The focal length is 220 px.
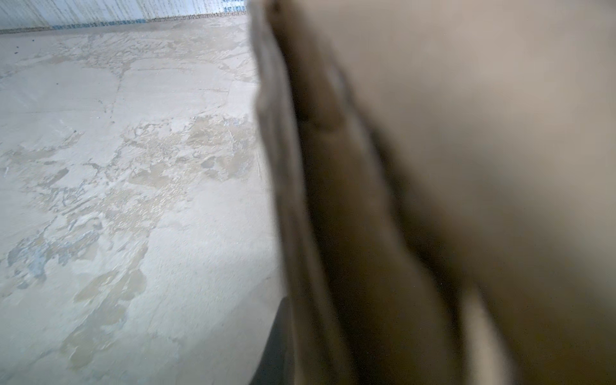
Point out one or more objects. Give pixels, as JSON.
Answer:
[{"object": "blurred cardboard", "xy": [433, 167]}]

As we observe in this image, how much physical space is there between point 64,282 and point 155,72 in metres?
0.24

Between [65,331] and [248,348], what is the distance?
0.12 metres

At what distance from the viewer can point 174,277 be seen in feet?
0.52

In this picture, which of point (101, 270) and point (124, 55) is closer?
point (101, 270)

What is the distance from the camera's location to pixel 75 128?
234mm

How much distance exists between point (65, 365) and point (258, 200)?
0.15 m

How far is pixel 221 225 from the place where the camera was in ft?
0.58

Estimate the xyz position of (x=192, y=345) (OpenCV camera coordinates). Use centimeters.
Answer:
(-6.6, 9.5, 13.8)

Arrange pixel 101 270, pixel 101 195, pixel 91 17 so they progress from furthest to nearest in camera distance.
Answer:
pixel 91 17 → pixel 101 195 → pixel 101 270

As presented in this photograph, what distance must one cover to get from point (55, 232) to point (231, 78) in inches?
8.71

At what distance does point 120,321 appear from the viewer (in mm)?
145

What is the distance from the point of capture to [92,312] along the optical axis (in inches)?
5.83

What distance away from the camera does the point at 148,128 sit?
23.2 centimetres

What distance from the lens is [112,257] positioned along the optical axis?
0.17 meters

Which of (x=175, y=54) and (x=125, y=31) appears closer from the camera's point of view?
(x=175, y=54)

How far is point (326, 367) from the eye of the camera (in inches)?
2.58

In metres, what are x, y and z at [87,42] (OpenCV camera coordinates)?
(-0.312, -0.202, 0.323)
